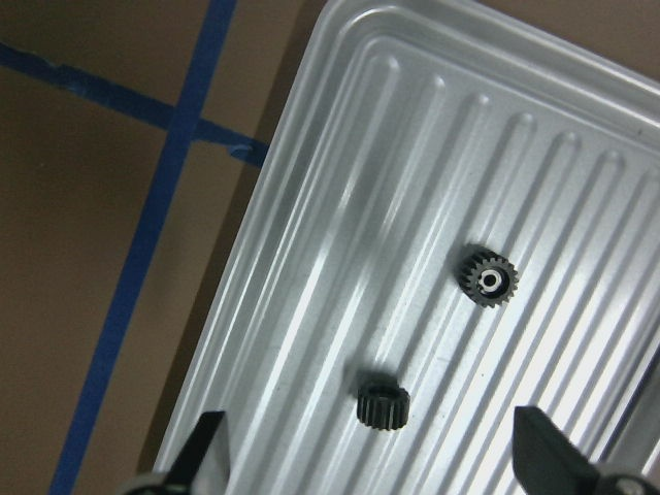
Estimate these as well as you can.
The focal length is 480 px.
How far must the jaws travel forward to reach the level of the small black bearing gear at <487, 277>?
41 mm
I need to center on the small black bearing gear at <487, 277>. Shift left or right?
right
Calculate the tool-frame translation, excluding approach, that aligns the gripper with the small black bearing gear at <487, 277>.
right: 51 mm, up: 41 mm
